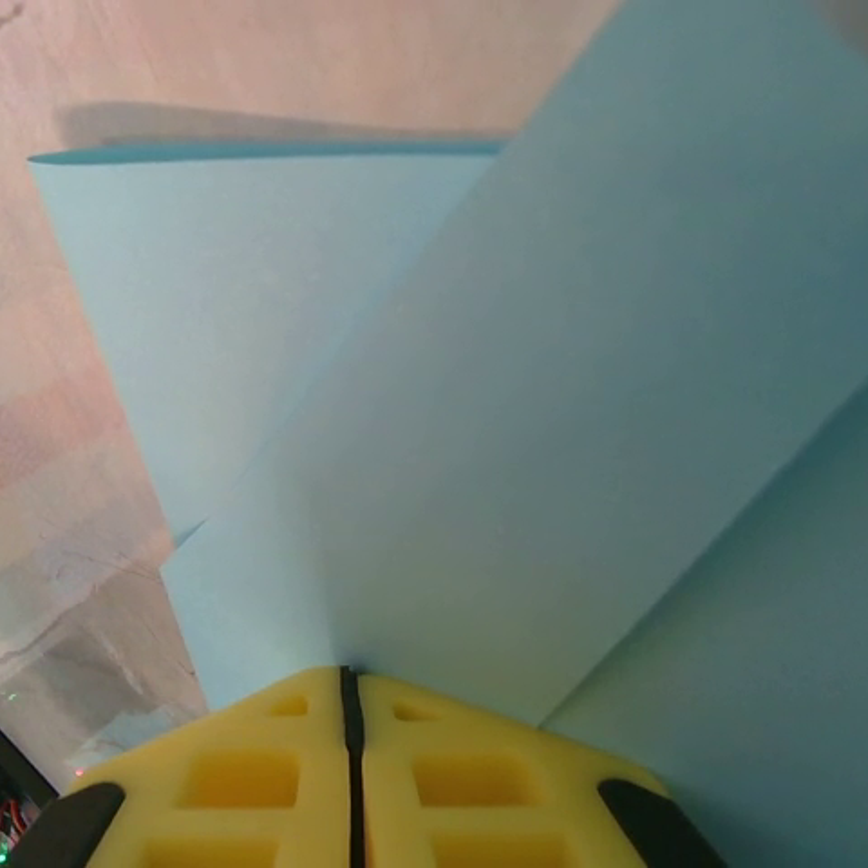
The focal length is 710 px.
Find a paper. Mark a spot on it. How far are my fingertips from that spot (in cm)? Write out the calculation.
Where the fingertips would meet: pixel (360, 704), depth ≈ 9.3 cm
Paper: pixel (693, 254), depth ≈ 4.1 cm
Forward = object depth − fingertip depth = 4.1 − 9.3 = -5.2 cm
Right of the fingertips ≈ 1.8 cm
Down from the fingertips ≈ -4.6 cm
Distance = √(forward² + right² + down²) = √((-5.2)² + 1.8² + (-4.6)²) = 7.2 cm
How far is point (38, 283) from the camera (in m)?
0.096
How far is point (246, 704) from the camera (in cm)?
7.8
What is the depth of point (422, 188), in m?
0.050
